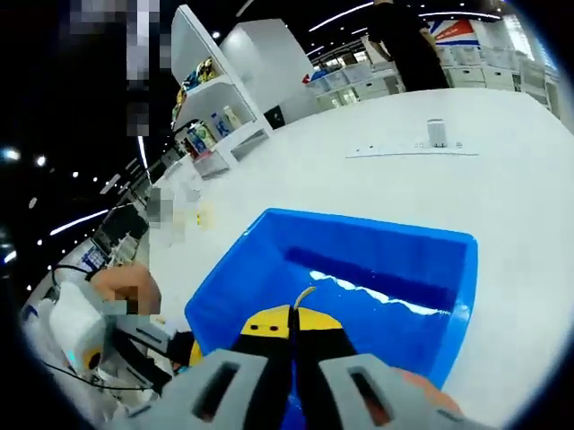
the point at (363, 295)-to-point at (237, 195) depth gap	0.42 m.
range delta the point at (299, 102) minus the point at (379, 141)	1.98 m.
the point at (284, 136) distance from lens	0.92 m.
depth at the point at (245, 94)	0.95 m.
